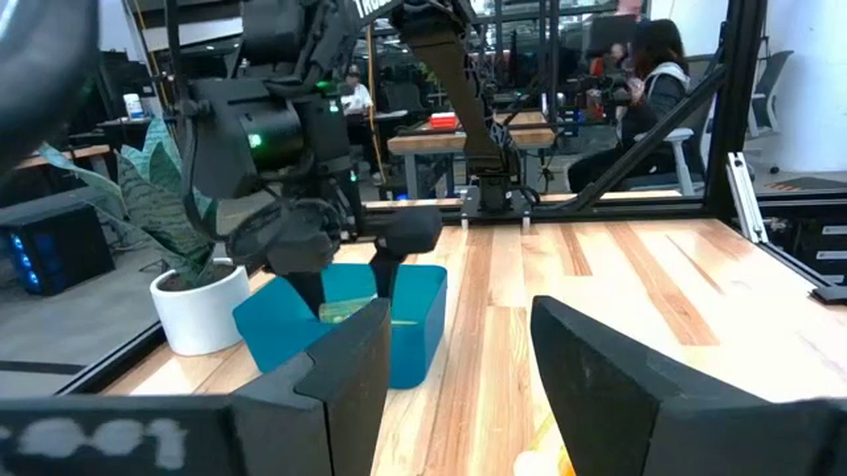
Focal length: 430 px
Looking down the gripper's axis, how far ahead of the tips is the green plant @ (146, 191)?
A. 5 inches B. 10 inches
B
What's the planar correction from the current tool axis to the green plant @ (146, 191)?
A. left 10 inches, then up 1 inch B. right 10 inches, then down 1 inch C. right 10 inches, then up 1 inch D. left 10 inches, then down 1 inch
D
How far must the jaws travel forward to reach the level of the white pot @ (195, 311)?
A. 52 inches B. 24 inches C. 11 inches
C
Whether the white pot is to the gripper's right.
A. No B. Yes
A
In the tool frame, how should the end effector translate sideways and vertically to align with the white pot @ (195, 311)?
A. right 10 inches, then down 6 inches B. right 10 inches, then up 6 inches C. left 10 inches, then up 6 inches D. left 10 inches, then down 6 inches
D
